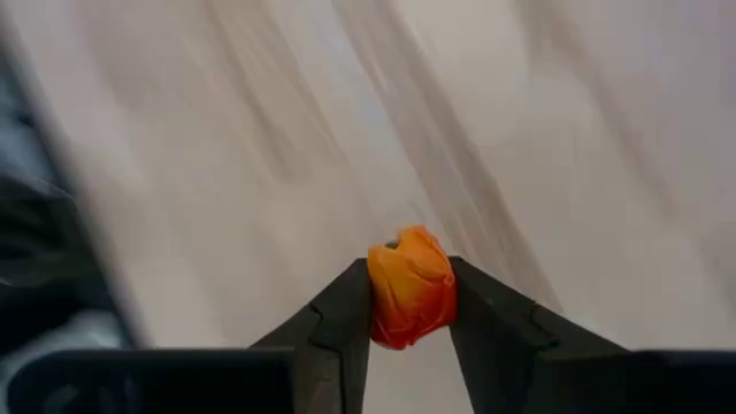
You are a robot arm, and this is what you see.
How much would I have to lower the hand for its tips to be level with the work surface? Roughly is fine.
about 33 millimeters
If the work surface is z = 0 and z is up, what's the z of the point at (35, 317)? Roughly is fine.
about 15 millimeters
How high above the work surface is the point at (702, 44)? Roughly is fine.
about 0 millimeters
